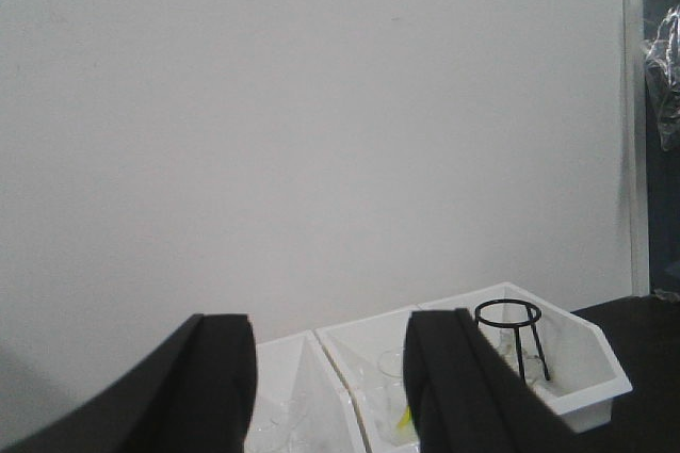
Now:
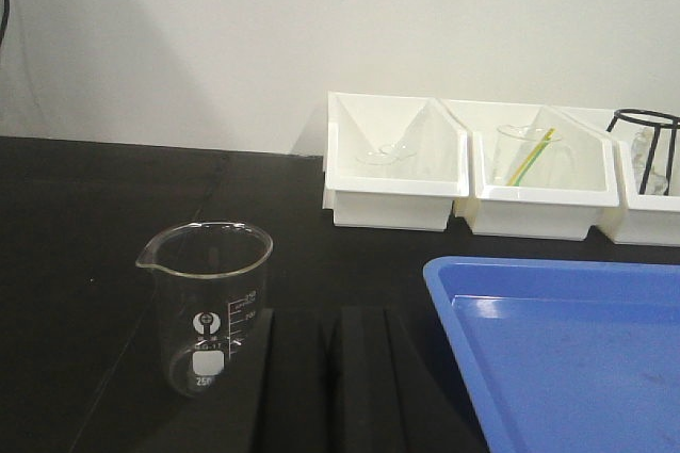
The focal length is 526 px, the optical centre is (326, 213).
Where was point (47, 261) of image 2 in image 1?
out of view
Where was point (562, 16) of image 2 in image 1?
[399, 220]
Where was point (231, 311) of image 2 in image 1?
out of view
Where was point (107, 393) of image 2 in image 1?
out of view
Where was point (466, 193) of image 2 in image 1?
out of view
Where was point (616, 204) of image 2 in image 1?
hidden
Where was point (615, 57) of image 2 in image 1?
[456, 239]
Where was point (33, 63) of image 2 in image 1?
out of view
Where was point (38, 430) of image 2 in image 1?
out of view
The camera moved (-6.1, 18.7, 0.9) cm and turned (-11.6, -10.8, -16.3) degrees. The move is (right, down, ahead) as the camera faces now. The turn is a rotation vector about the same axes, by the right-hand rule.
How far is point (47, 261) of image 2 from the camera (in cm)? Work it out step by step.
Match in image 1: out of view, so can't triangulate
Depth: about 49.1 cm
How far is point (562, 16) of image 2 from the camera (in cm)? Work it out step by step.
Match in image 1: (399, 220)
Lens distortion: small
With the camera's turn undone = (399, 220) rotated by (11.6, 10.8, 16.3) degrees = (515, 148)
Shift in y = 148 - 16 = 132 px
Pixels from centre = 148 - 213 = -65 px
Depth = (focal length * move down - pixels from centre * move ahead) / shift = (526 * 18.7 - (-65) * 0.9) / 132 = (9836.2 - (-58.5)) / 132 = 9894.7 / 132 = 75.0 cm
